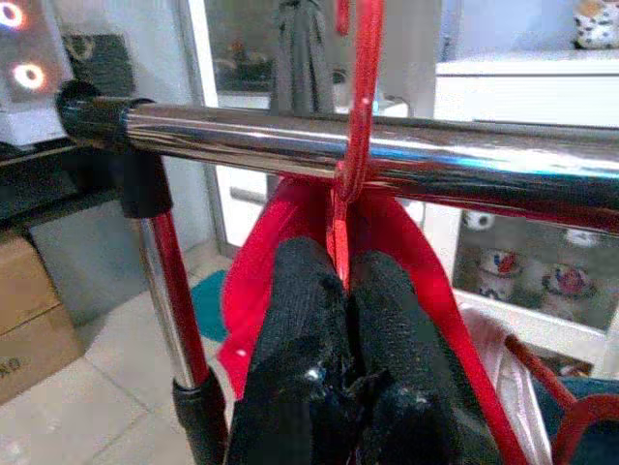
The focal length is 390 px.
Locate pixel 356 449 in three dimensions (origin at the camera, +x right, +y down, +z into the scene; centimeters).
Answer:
(0.7, 3.6, 6.2)

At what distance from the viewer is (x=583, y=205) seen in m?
0.10

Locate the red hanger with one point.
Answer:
(362, 116)

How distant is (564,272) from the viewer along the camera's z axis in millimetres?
691

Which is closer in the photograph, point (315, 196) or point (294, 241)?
point (294, 241)

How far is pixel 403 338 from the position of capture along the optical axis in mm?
62

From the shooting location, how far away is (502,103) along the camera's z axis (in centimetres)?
53.9

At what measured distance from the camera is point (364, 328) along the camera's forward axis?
6.6 cm

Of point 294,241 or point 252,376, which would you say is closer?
point 252,376

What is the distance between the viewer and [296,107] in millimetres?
1010

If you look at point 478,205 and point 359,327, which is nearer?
point 359,327

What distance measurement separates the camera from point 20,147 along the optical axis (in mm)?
1026

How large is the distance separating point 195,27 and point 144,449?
127.8cm

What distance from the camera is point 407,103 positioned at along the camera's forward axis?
3.534 ft

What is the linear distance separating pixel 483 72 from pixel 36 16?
108.4 cm

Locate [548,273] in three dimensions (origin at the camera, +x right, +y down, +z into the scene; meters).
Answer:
(0.432, 0.085, 0.707)

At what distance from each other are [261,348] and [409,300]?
0.091 ft

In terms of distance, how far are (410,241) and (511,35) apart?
0.93 metres

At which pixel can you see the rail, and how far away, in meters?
(463, 159), 0.106 meters
